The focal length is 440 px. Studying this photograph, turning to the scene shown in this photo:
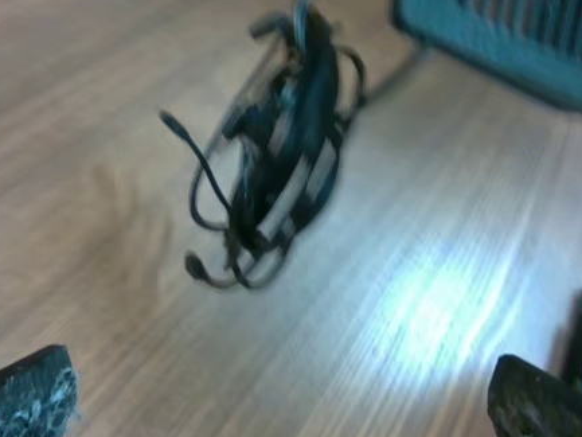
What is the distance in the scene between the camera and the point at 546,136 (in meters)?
0.574

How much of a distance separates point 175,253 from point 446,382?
25.3cm

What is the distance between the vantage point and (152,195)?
0.295 m

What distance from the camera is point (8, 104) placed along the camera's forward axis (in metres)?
0.268

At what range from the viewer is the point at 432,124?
0.464 metres

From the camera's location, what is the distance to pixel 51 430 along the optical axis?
8.7 cm

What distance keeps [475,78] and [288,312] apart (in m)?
0.392

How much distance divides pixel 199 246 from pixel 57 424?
0.213m

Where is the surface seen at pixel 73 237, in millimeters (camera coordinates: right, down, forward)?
(-133, 12, 264)

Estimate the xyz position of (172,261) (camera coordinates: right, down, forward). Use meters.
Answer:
(-0.079, 0.029, 0.289)

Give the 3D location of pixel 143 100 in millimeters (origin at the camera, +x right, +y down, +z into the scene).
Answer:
(-107, -85, 313)

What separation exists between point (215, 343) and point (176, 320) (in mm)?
30

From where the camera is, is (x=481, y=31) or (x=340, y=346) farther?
(x=340, y=346)

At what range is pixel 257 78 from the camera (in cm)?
36.9

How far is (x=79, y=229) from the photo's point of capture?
26.7cm

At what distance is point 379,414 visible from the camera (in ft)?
1.083

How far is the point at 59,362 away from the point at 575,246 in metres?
0.592

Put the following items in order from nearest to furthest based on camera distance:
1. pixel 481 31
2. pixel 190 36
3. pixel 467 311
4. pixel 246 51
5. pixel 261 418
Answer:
1. pixel 481 31
2. pixel 261 418
3. pixel 190 36
4. pixel 246 51
5. pixel 467 311

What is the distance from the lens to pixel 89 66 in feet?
0.986

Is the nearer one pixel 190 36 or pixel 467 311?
pixel 190 36

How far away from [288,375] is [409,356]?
11.4 cm

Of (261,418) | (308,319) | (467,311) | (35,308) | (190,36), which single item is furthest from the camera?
(467,311)

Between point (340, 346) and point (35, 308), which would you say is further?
point (340, 346)
